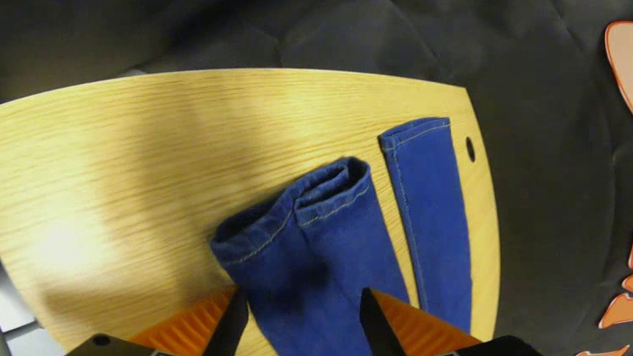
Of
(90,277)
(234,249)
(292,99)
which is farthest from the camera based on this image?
(292,99)

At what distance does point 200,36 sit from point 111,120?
2.657ft

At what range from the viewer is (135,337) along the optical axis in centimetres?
7.1

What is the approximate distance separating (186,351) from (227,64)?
0.949 m

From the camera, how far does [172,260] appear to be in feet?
0.403

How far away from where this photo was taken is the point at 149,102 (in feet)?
0.413

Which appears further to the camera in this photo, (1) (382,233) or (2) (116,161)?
(1) (382,233)

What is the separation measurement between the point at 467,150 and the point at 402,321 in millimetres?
518

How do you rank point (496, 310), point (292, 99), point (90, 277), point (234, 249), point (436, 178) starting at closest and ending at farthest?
point (90, 277) < point (234, 249) < point (292, 99) < point (436, 178) < point (496, 310)

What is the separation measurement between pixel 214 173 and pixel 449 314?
44.6cm

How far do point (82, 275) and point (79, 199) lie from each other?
0.043 metres

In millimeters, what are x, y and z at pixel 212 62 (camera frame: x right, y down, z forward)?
(-356, -460, 814)

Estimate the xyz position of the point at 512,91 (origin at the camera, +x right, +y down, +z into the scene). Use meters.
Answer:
(0.522, -0.258, 0.545)

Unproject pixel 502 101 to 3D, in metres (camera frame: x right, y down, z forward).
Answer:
(0.506, -0.234, 0.582)

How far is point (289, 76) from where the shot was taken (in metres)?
0.199

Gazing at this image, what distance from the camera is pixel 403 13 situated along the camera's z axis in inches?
22.36

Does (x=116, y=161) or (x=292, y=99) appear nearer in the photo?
(x=116, y=161)

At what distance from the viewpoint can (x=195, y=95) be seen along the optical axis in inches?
5.72

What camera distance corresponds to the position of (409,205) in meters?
0.280

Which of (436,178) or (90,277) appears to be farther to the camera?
(436,178)

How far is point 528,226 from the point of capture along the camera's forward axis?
62.3 cm

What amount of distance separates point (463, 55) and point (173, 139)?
0.750m

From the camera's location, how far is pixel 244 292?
14.2cm
